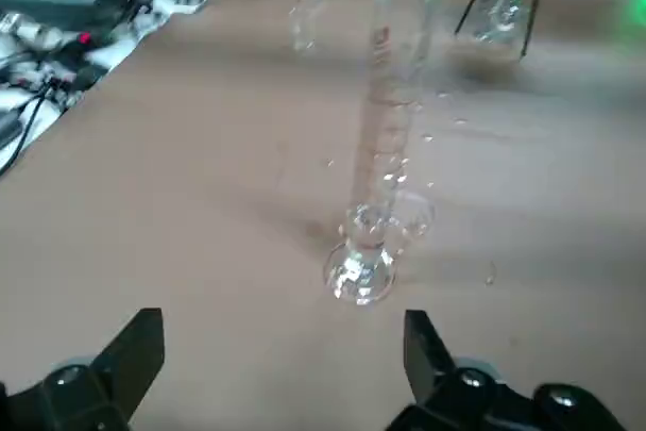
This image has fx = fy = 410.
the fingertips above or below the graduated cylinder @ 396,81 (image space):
below
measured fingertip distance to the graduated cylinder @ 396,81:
5.3 inches
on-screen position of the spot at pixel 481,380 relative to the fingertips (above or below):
below
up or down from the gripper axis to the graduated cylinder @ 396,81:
up
